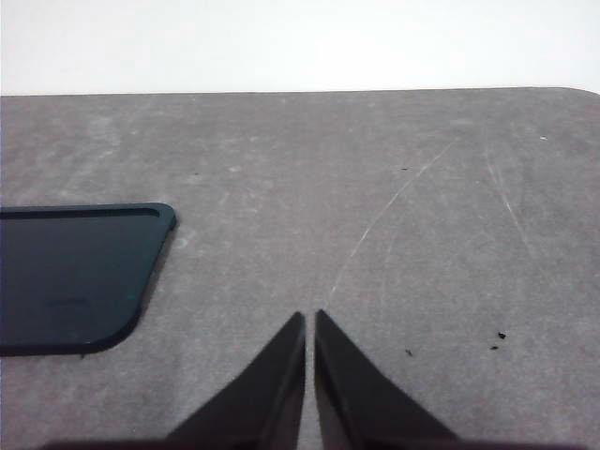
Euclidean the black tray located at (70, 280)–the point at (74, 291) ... 0.5 inches
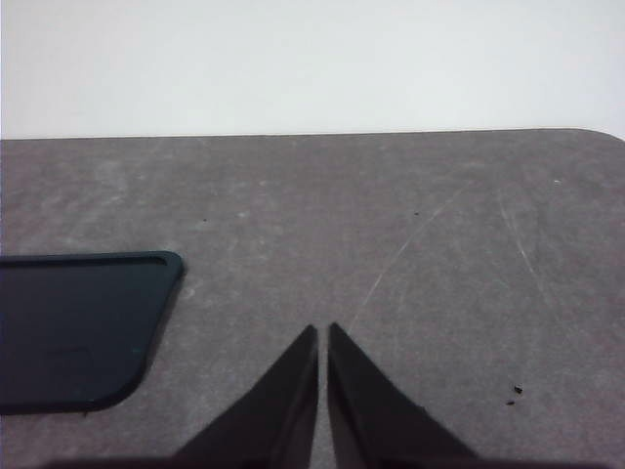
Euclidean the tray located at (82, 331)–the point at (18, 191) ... 11.8 inches
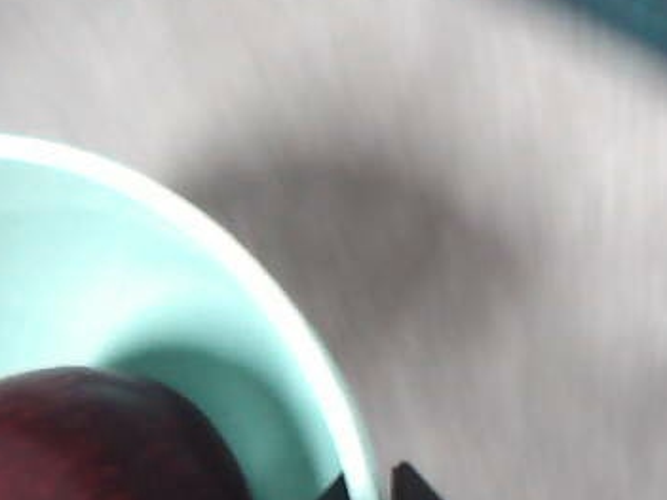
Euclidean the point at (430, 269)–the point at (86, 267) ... 2.7 inches
